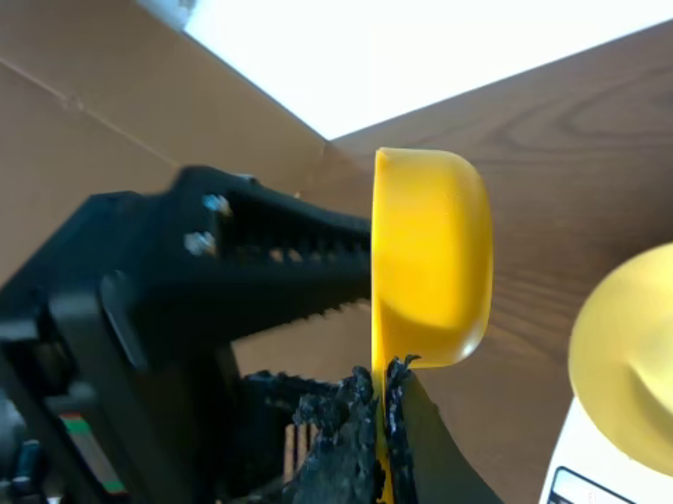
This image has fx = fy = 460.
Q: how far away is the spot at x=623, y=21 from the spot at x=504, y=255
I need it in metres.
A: ~0.265 m
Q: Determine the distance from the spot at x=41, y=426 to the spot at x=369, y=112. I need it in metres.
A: ~0.778 m
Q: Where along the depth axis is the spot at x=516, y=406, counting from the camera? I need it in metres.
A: ~0.346 m
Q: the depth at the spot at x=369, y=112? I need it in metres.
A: ~0.812 m
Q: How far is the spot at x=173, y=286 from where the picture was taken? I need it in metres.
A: ~0.086 m
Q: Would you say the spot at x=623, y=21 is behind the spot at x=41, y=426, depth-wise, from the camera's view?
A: yes
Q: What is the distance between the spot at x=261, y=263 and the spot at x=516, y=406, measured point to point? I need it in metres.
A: ~0.316 m
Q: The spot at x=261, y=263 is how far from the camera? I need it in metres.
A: ~0.099 m
